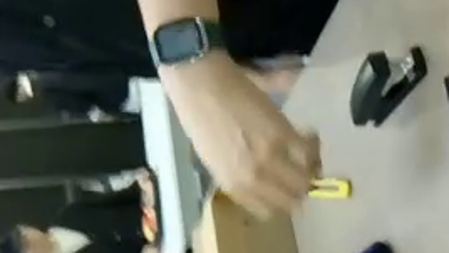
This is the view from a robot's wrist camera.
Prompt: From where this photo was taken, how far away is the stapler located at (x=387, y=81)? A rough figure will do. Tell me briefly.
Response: From the lens, the stapler located at (x=387, y=81) is about 24 inches away.

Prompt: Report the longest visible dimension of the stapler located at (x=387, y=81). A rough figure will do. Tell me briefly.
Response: The physical length of the stapler located at (x=387, y=81) comes to roughly 4 inches.

